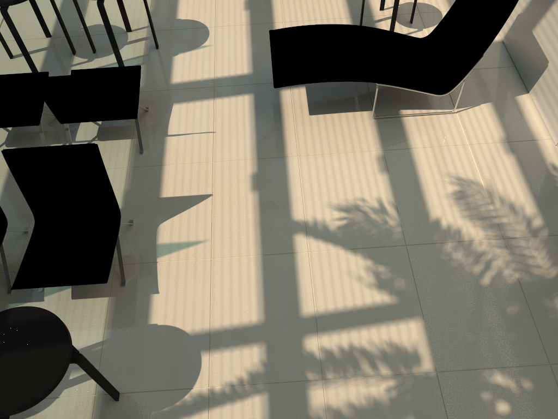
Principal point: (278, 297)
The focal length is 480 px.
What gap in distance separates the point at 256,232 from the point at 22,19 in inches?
180

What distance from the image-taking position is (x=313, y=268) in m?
3.91

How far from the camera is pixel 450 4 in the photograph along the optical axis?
5784 millimetres

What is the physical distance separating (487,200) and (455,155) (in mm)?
589

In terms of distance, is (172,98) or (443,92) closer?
(443,92)

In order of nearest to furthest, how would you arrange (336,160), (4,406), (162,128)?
1. (4,406)
2. (336,160)
3. (162,128)

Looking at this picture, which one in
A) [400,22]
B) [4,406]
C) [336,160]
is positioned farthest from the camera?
[400,22]

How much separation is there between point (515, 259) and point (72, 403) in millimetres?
3610

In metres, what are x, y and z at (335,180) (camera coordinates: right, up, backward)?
(0.52, 1.08, -4.39)

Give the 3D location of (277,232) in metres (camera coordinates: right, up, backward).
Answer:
(-0.02, 0.57, -4.11)

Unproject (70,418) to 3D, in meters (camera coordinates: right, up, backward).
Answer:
(-1.47, -0.85, -3.34)

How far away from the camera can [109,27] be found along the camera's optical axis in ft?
16.2

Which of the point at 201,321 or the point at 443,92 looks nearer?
the point at 201,321

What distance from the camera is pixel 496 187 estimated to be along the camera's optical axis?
4.29 m

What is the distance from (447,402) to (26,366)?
270cm

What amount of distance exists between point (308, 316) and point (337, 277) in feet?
1.40

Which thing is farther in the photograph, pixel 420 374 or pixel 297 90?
pixel 297 90

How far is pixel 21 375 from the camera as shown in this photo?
2689 mm

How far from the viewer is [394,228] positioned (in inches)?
161

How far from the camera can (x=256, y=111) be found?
4916 mm

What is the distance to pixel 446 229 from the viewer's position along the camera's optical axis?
407 centimetres

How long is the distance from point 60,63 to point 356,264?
4.25 meters

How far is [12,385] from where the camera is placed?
2.66 meters
